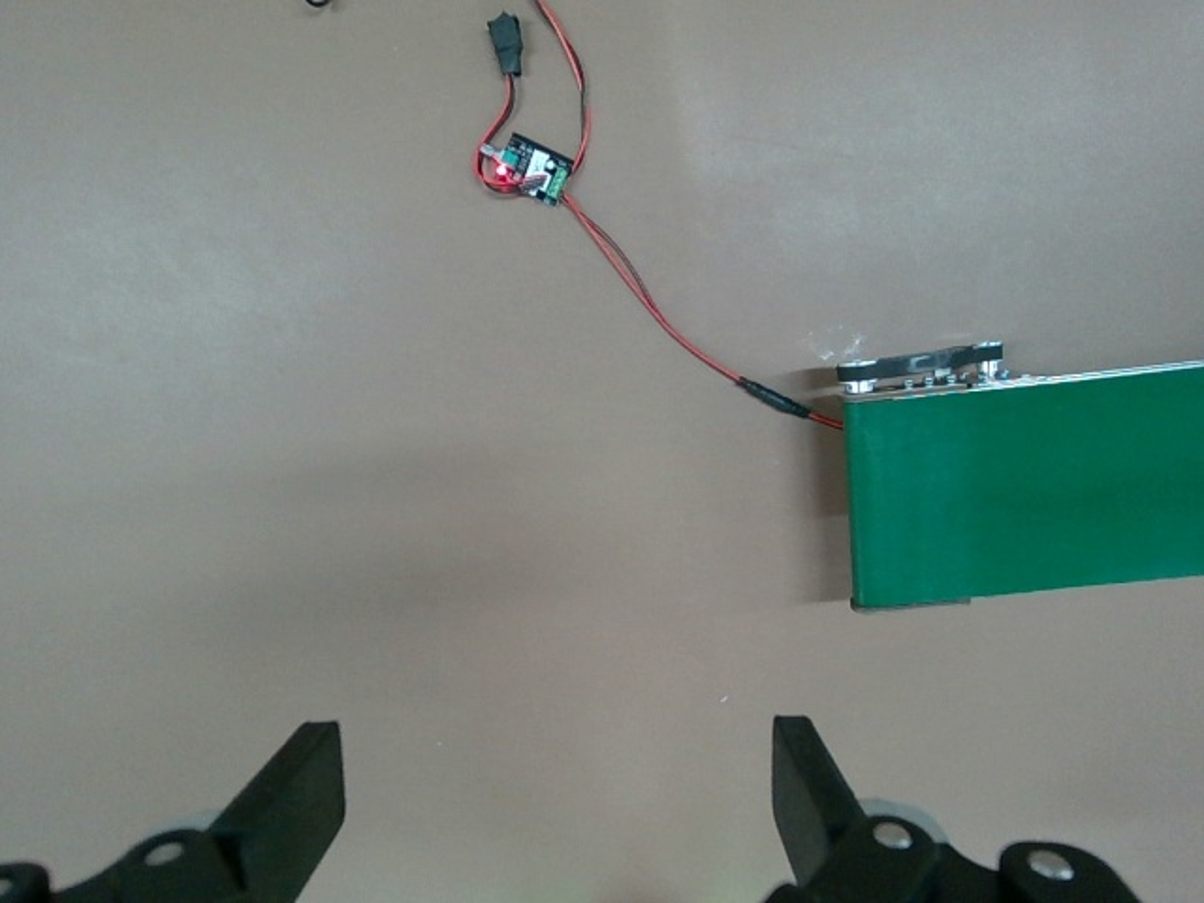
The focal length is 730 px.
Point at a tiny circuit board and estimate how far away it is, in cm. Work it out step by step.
Position in the image: (546, 170)
Edges: (503, 154), (566, 185)
Apparent span = sqrt((566 - 503)^2 + (185 - 154)^2) = 70 px
Real span ≈ 5.0 cm
Distance from the camera = focal length * real span / apparent span = 730 * 5.0 / 70 = 52.1 cm
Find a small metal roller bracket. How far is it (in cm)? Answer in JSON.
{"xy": [964, 365], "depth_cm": 50.8}
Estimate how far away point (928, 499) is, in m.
0.502
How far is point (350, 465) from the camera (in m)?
0.583
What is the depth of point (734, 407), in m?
0.563
